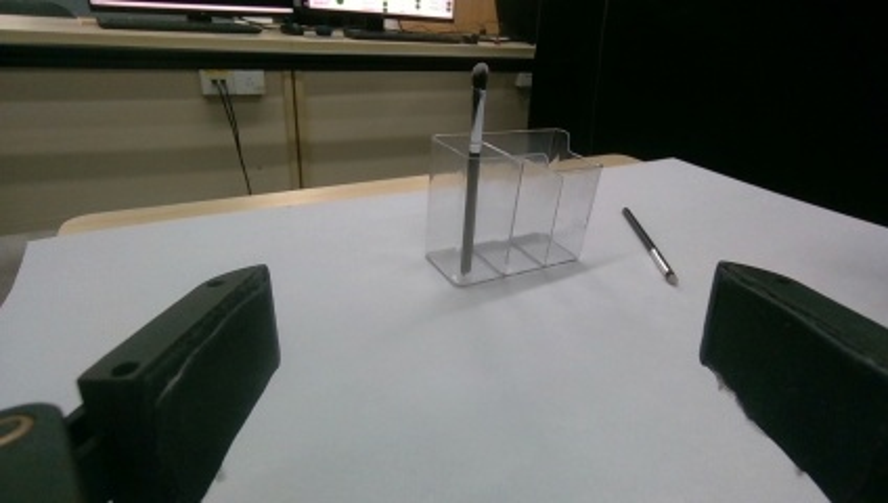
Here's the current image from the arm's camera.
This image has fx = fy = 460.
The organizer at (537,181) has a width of 5.2 in.
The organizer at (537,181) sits 12.9 in from the camera.
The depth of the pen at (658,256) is 16.0 in.
